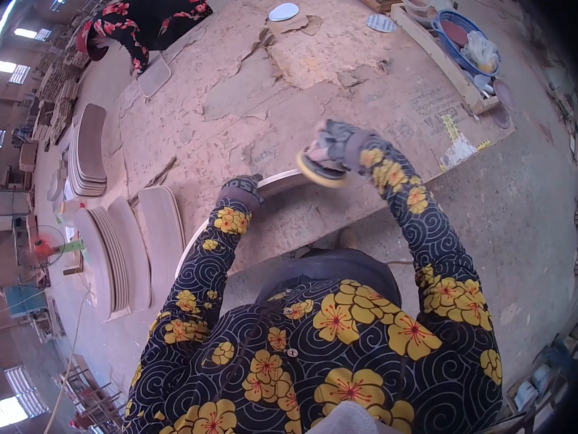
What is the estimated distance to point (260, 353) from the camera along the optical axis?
21.4 centimetres

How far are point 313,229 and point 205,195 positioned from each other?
1.245 ft

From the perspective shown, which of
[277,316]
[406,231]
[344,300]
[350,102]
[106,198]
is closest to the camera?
[344,300]

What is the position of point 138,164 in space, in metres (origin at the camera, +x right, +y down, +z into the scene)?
(-0.661, -0.244, 0.809)

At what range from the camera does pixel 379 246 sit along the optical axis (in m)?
1.34

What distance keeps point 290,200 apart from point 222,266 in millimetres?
314

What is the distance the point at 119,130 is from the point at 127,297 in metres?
0.87

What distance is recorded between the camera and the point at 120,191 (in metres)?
0.86

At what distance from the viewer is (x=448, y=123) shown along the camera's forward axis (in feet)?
1.70

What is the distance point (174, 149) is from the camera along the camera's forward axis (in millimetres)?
753

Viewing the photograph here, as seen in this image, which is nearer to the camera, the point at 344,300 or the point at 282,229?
the point at 344,300

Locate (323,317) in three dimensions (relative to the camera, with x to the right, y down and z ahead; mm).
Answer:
(45, 123, 252)

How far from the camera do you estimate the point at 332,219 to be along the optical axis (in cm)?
61.7

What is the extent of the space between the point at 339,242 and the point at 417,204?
42.37 inches

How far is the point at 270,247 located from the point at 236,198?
10.10 inches

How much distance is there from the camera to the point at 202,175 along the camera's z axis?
2.365 feet

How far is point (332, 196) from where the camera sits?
617 millimetres

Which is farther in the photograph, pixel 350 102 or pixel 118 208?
pixel 118 208

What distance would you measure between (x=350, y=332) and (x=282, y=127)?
59.2cm

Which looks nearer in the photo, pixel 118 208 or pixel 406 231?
pixel 406 231

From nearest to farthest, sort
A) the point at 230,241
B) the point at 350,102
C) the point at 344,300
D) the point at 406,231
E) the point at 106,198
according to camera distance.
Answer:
1. the point at 344,300
2. the point at 406,231
3. the point at 230,241
4. the point at 350,102
5. the point at 106,198

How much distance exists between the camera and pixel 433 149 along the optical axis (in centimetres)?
53.9

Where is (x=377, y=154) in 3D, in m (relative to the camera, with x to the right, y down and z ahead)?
(0.141, -0.098, 0.321)
